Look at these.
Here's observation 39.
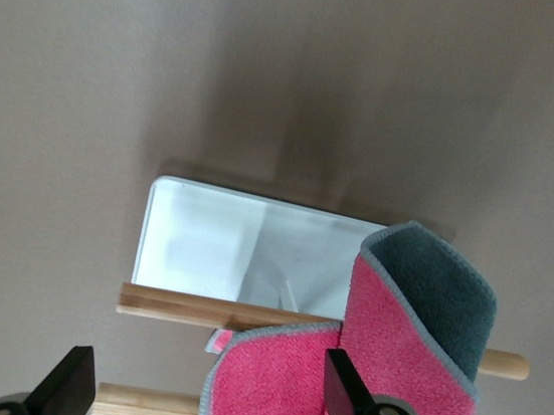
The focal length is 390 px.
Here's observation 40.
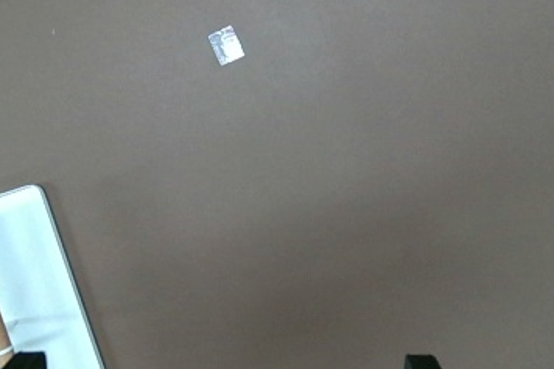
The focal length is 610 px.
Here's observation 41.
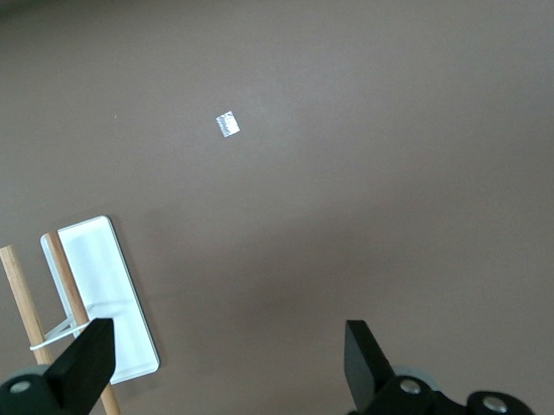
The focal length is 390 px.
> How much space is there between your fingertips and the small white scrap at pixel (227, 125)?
Something like 418 millimetres.
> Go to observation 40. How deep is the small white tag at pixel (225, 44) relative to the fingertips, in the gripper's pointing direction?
Around 408 millimetres to go.
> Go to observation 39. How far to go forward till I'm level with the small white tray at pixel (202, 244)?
Around 133 millimetres forward.
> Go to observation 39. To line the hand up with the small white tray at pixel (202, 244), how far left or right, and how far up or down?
Just 15 millimetres left and 23 millimetres up.
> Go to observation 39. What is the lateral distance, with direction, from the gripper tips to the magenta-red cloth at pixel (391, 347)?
Maybe 84 millimetres right.
